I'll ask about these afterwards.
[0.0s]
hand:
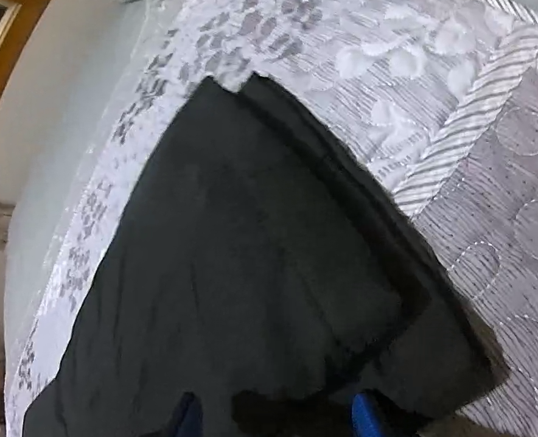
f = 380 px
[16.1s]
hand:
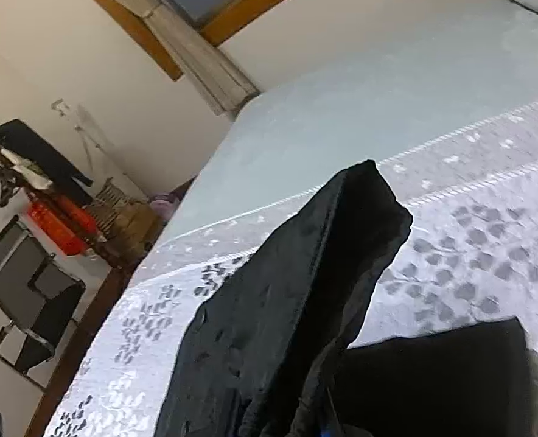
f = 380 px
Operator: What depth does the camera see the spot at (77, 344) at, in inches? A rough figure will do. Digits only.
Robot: 84
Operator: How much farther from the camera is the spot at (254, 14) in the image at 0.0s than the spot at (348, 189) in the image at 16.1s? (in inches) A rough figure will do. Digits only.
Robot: 6
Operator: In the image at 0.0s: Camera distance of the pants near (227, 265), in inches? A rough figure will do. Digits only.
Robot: 7
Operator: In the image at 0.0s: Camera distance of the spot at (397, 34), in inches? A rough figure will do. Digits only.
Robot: 6
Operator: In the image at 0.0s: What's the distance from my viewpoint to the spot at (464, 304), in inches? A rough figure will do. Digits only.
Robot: 4
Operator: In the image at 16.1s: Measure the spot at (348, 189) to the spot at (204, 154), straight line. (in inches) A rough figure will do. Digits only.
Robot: 104
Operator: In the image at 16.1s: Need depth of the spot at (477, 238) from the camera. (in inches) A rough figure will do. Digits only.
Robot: 14
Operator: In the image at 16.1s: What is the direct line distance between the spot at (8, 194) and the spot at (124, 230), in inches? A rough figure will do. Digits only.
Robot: 35
